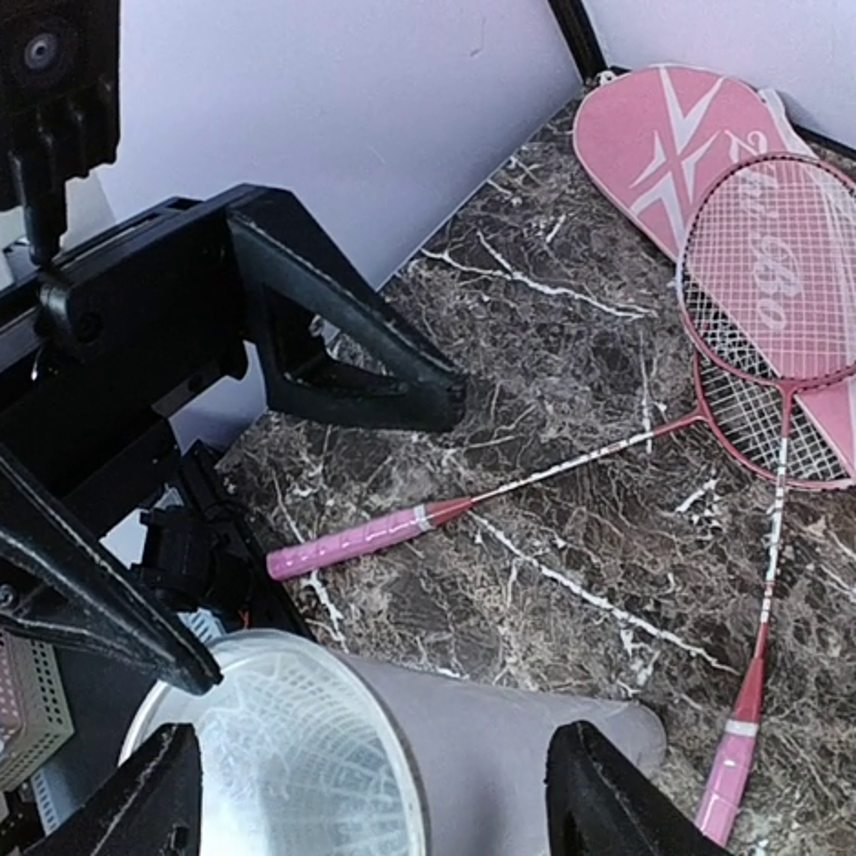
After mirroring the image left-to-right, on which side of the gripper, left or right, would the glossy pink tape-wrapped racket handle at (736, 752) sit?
left
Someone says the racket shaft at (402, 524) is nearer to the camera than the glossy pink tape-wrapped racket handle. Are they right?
no
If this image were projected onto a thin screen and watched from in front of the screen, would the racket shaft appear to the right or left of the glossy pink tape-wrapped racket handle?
left
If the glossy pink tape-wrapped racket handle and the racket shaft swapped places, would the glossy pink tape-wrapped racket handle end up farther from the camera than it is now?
yes
